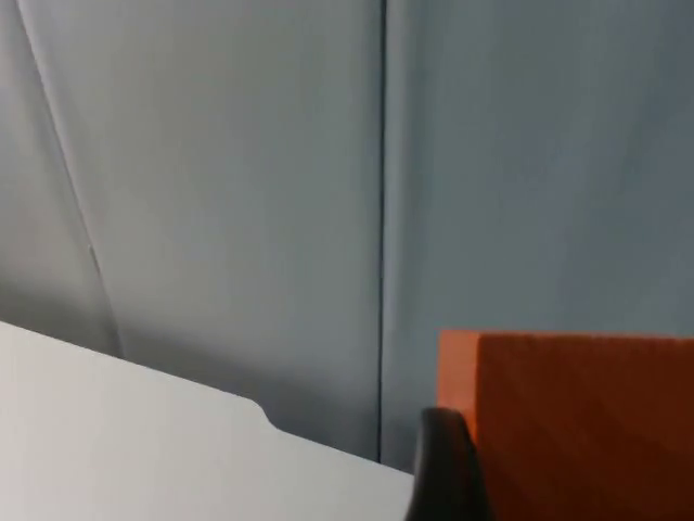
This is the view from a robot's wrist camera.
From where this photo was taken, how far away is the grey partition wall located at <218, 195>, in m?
0.704 m.
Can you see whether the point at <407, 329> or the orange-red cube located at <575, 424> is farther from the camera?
The point at <407, 329>.
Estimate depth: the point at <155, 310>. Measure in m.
0.868 m.
